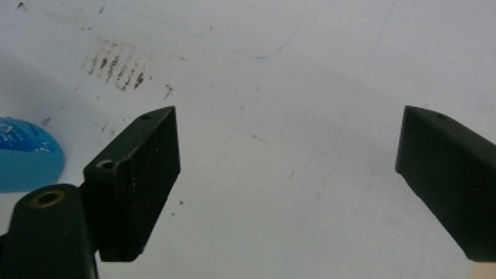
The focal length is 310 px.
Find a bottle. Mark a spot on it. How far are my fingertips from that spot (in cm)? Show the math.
Where the fingertips would meet: at (284, 125), depth ≈ 11.2 cm
Bottle: at (7, 154), depth ≈ 23.3 cm
Forward = object depth − fingertip depth = 23.3 − 11.2 = 12.1 cm
Right of the fingertips ≈ -20.0 cm
Down from the fingertips ≈ 2.9 cm
Straight-line distance = √(forward² + right² + down²) = √(12.1² + (-20.0)² + 2.9²) = 23.6 cm
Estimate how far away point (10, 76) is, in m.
0.323
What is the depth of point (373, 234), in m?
0.234
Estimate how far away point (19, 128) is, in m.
0.261
